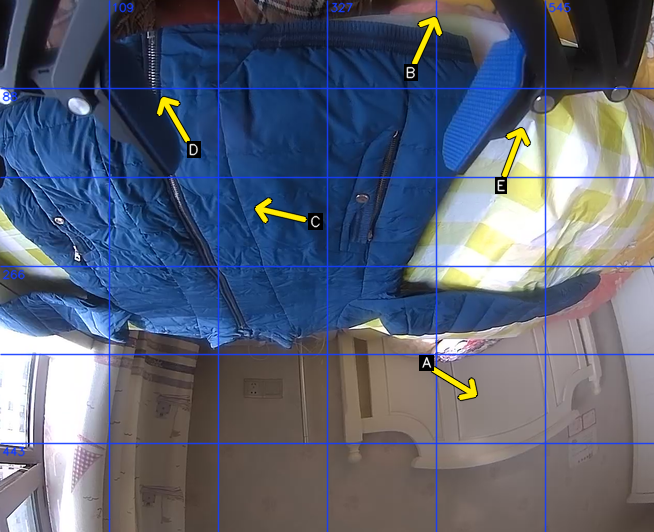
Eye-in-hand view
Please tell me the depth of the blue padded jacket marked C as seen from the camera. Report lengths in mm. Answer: 288 millimetres
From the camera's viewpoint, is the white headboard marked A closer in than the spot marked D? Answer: no
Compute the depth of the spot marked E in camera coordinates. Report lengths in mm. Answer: 236 millimetres
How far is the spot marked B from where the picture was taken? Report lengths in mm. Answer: 192 millimetres
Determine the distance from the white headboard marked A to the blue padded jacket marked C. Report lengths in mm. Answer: 1429 millimetres
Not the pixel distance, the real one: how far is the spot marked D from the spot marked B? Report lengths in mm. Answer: 224 millimetres
